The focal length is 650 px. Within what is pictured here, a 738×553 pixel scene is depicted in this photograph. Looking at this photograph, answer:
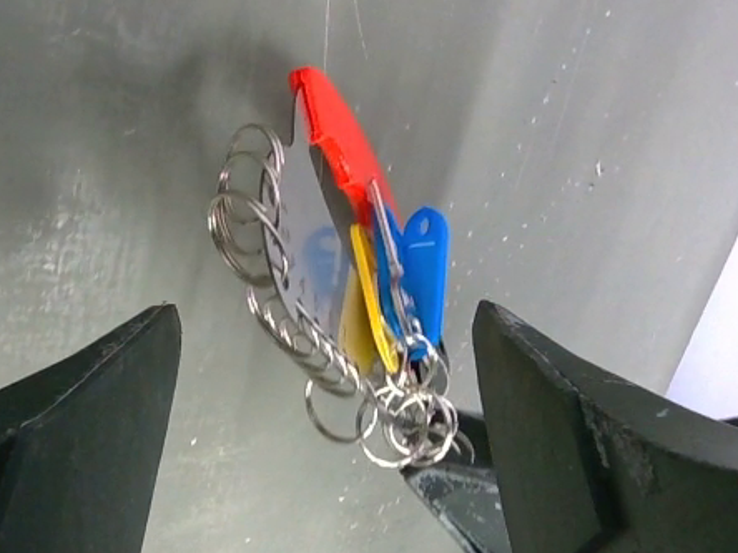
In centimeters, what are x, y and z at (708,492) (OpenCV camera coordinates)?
(3.1, 1.9, 6.2)

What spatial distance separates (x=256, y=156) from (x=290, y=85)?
24mm

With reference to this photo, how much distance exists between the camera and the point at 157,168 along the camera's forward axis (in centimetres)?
17.5

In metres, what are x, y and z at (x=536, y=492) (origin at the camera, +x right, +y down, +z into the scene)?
(0.027, 0.036, 0.112)

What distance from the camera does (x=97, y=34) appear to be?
0.149 metres

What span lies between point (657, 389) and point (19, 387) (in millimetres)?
638

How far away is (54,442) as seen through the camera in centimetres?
8.3

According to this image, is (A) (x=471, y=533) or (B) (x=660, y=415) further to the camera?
(A) (x=471, y=533)

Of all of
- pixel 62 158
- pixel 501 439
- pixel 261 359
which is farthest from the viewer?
pixel 261 359

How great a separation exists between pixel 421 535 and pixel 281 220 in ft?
0.904

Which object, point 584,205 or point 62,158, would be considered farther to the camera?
point 584,205

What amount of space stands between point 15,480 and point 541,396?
76 millimetres

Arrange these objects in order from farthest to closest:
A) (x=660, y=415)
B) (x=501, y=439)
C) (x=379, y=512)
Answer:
(x=379, y=512) > (x=501, y=439) > (x=660, y=415)

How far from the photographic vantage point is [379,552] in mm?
375

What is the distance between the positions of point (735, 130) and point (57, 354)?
1.615 ft

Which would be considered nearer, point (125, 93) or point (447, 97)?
point (125, 93)

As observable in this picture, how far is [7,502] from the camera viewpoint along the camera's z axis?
71mm

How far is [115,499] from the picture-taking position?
0.107 metres

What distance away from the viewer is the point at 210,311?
0.212 meters

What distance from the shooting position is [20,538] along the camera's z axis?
0.246 ft

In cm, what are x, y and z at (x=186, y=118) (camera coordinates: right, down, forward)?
(-5.1, -4.4, 17.5)

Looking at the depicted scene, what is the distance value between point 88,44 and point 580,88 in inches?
9.40

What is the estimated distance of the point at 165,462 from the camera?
22.7cm
